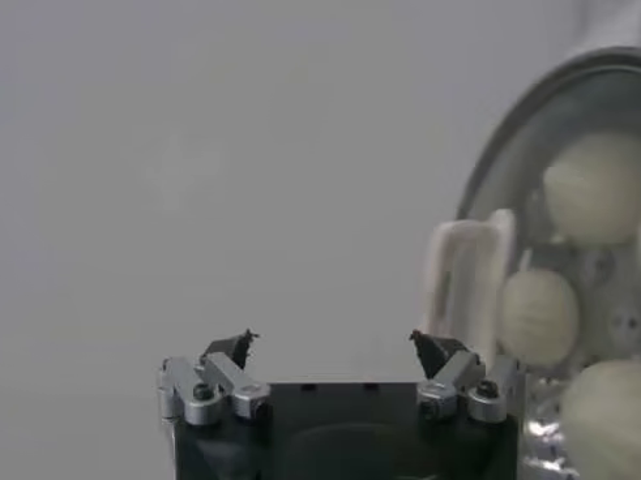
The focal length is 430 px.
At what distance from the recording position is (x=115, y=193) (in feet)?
1.885

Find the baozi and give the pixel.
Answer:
(602,183)

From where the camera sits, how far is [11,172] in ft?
1.832

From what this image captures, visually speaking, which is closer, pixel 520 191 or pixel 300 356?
pixel 520 191

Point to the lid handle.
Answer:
(465, 282)

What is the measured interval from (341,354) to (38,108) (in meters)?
0.532

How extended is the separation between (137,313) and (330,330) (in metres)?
0.263

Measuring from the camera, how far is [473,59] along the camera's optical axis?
642 millimetres

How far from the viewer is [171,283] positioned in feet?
1.891

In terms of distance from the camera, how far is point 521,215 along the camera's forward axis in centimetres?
31.9

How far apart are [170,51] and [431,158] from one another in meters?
0.401

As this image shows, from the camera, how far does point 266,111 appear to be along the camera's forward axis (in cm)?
60.8

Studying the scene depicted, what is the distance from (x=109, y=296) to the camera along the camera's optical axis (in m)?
0.565

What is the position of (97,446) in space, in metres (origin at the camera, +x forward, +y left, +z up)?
(0.553, 0.295, -0.273)

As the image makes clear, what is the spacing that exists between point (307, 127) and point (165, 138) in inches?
7.82

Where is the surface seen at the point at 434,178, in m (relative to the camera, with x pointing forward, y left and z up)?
(0.623, -0.163, 0.089)

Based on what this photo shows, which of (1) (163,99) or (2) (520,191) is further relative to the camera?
(1) (163,99)

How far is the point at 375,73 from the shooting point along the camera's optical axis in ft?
2.061
